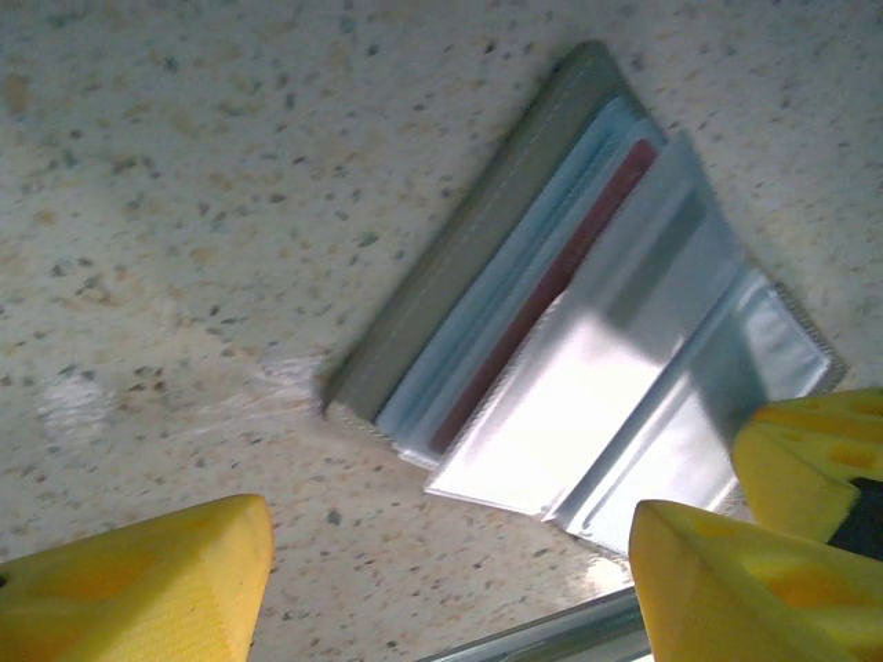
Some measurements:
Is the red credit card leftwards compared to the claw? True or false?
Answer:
false
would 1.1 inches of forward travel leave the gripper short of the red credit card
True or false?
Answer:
true
